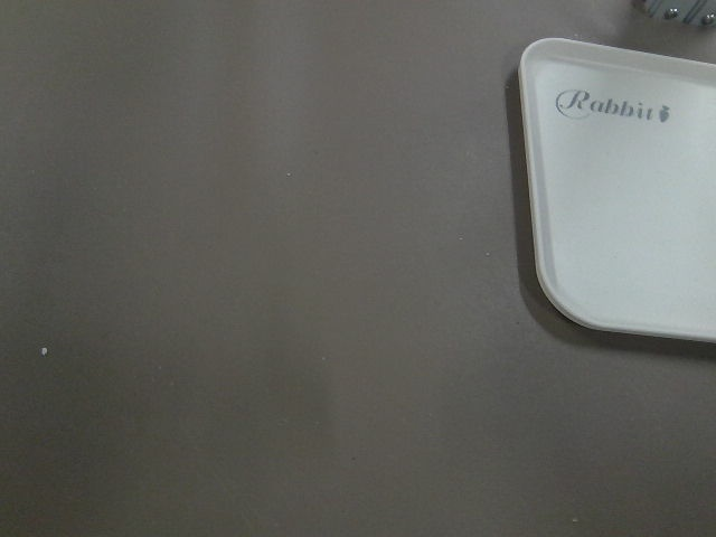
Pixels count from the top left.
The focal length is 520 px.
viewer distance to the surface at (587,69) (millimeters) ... 383
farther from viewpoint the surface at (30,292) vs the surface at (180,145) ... surface at (180,145)
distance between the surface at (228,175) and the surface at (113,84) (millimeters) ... 99
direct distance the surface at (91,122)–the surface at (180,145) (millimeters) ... 55
